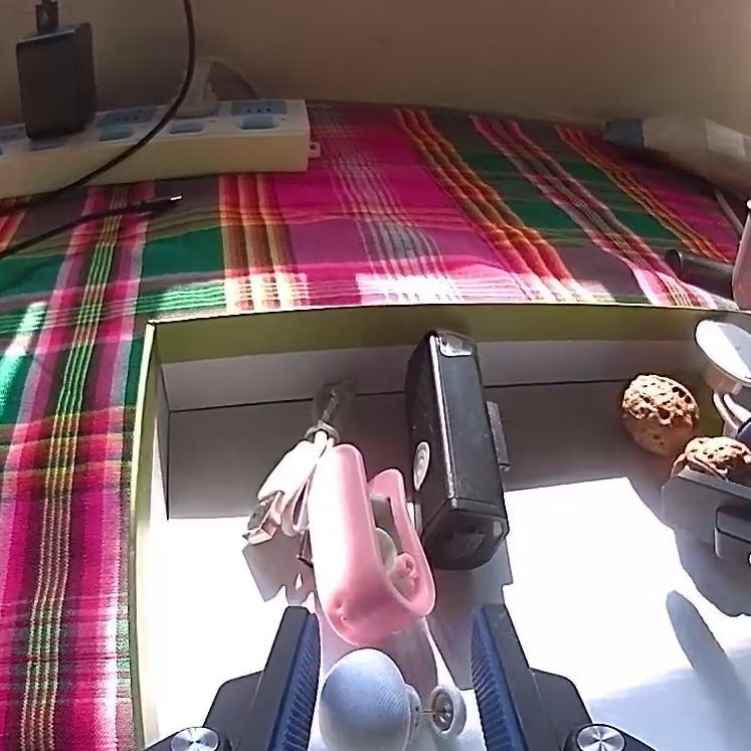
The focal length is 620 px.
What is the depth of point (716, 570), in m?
0.171
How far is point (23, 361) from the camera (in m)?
0.196
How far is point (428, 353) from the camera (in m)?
0.175
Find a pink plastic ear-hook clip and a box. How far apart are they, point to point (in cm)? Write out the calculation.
Pink plastic ear-hook clip: pixel (374, 579), depth ≈ 13.0 cm
Box: pixel (665, 637), depth ≈ 15.4 cm
Offset across the image ≈ 8.2 cm
Depth offset = 15.4 - 13.0 = 2.4 cm
Straight-line distance = √(offset across the image² + depth offset²) = √(8.2² + 2.4²) = 8.5 cm
